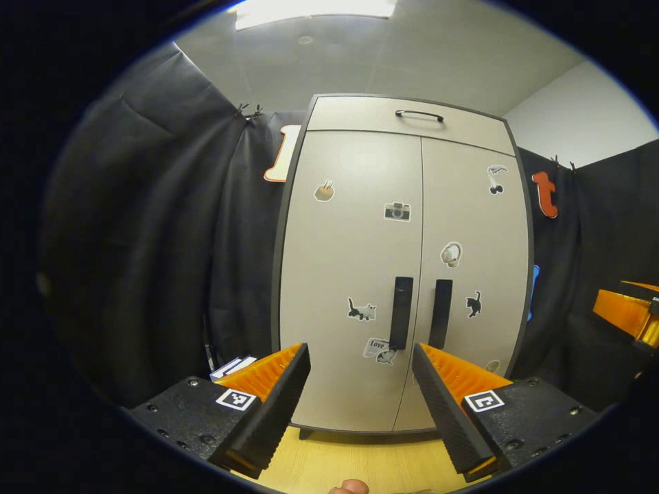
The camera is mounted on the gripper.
Is point (442, 178) more than 16 cm from where the picture was taken? (Y/N) Y
Locate a pale grey cabinet and estimate the distance from the camera (centimetres). (399, 274), 34.2 cm
How far into the scene is point (377, 178), counting from the camera (centimetres)? Around 37.1 cm
